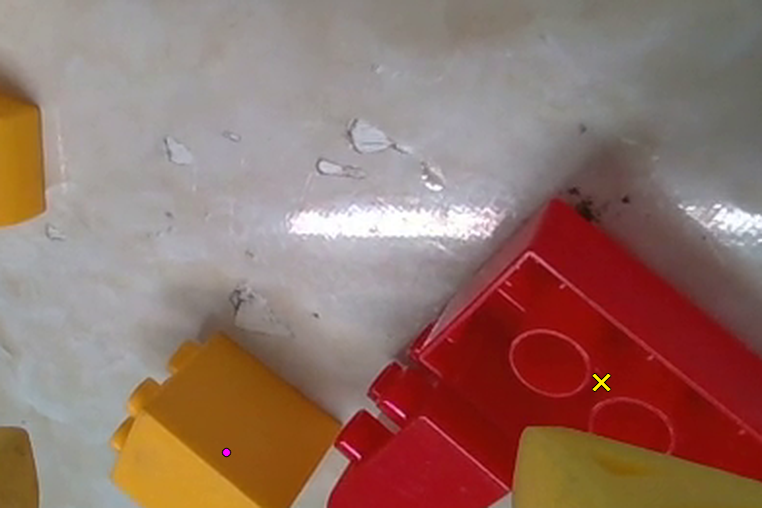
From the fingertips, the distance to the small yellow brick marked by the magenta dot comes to 8 centimetres.
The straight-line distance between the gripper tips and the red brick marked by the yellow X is 6 centimetres.
